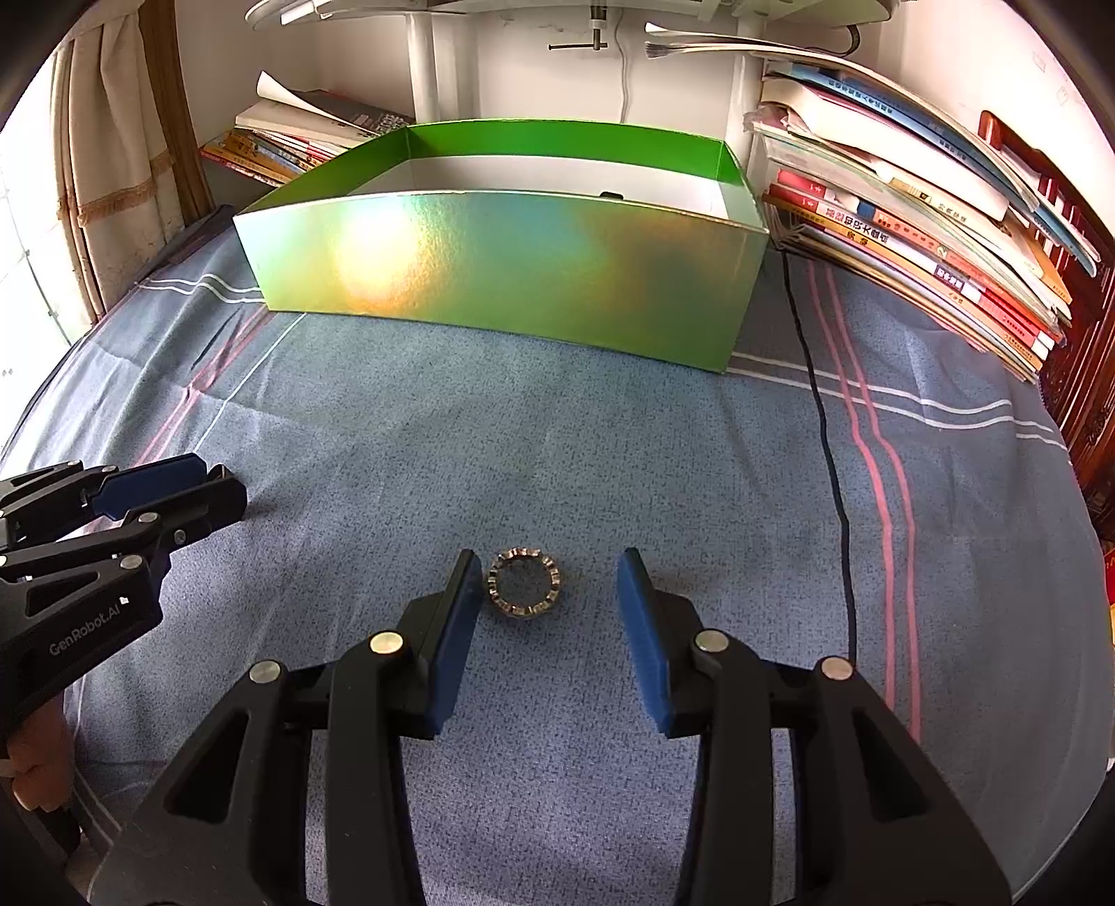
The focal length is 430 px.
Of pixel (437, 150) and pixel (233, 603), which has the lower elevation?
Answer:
pixel (233, 603)
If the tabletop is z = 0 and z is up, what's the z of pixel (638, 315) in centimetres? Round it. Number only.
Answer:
2
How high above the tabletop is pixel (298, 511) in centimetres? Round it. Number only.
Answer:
0
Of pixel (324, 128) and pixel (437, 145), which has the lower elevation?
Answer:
pixel (437, 145)
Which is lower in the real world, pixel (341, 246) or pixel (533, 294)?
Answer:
pixel (533, 294)
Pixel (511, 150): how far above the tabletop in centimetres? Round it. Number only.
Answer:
4
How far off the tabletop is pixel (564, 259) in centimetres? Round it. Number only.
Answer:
4
